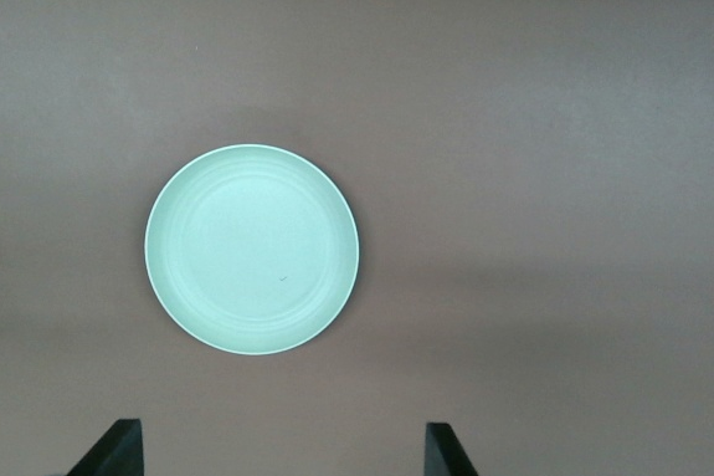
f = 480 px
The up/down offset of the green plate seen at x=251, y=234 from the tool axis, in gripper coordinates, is 0.043 metres up.
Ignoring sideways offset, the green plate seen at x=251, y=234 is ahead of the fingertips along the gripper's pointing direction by 0.370 metres.
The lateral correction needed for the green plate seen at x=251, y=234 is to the left.
